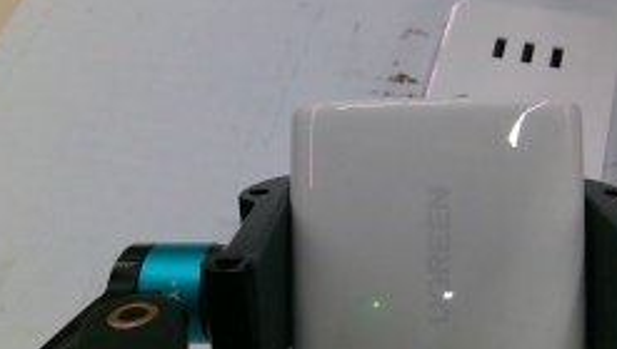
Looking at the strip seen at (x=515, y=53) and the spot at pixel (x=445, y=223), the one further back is the strip seen at (x=515, y=53).
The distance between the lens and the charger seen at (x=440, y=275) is eight centimetres.
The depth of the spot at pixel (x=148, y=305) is seven centimetres.
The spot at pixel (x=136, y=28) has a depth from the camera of thirty-six centimetres.
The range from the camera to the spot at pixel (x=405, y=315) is eight centimetres.
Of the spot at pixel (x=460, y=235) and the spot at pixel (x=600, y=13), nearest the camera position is the spot at pixel (x=460, y=235).
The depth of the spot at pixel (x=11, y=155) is thirty-four centimetres.
